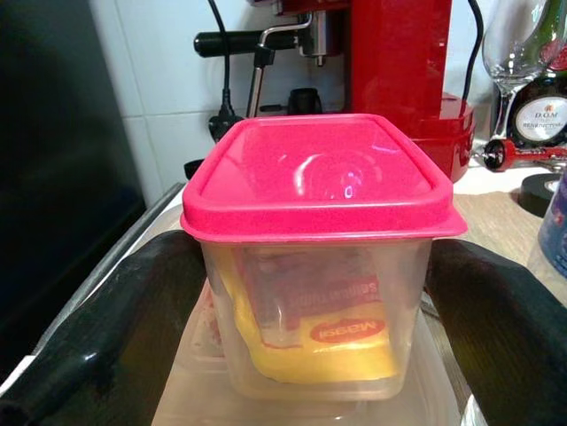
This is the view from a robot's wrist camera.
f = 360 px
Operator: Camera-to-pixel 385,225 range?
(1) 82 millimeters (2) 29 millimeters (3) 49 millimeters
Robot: 1
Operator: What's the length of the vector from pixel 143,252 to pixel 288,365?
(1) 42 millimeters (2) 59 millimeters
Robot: 2
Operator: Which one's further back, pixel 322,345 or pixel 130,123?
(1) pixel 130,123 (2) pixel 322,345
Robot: 1
